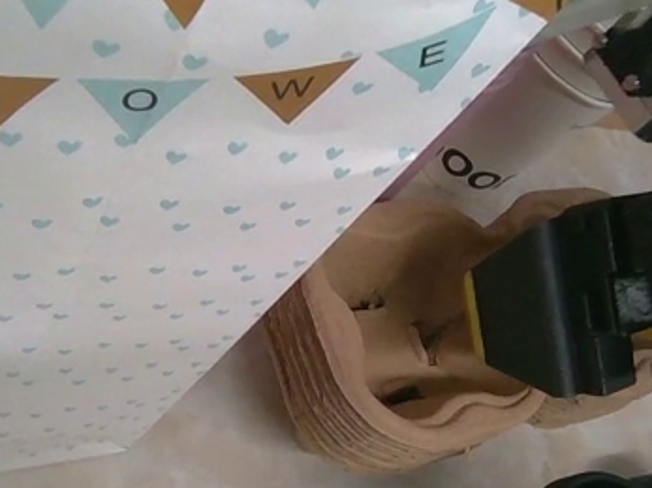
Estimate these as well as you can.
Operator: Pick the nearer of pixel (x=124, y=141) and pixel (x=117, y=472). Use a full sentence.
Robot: Between pixel (x=117, y=472) and pixel (x=124, y=141), the nearer to the camera turns out to be pixel (x=124, y=141).
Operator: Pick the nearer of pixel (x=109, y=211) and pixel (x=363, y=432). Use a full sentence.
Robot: Between pixel (x=363, y=432) and pixel (x=109, y=211), the nearer to the camera turns out to be pixel (x=109, y=211).
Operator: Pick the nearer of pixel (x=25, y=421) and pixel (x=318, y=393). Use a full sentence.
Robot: Between pixel (x=318, y=393) and pixel (x=25, y=421), the nearer to the camera turns out to be pixel (x=25, y=421).
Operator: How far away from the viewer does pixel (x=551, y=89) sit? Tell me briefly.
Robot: The camera depth at pixel (x=551, y=89) is 40.0 centimetres.
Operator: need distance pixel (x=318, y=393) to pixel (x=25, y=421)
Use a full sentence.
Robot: The direct distance between pixel (x=318, y=393) and pixel (x=25, y=421) works out to 10.6 centimetres.
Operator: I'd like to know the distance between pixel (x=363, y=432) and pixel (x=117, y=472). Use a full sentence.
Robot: A straight line from pixel (x=363, y=432) to pixel (x=117, y=472) would be 10.6 centimetres long.
